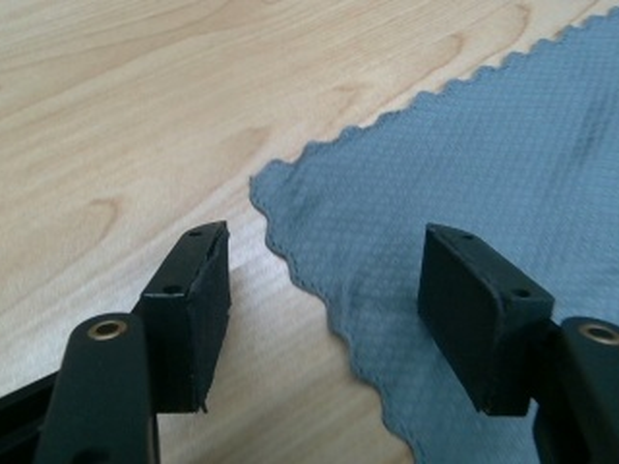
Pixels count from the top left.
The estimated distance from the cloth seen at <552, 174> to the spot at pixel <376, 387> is eighty-six millimetres.
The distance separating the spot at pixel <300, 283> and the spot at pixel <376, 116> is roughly sixty-three millimetres.
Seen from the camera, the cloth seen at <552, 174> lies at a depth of one hundred thirty-three millimetres.
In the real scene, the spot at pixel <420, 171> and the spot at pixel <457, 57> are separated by fifty-four millimetres, point to point.
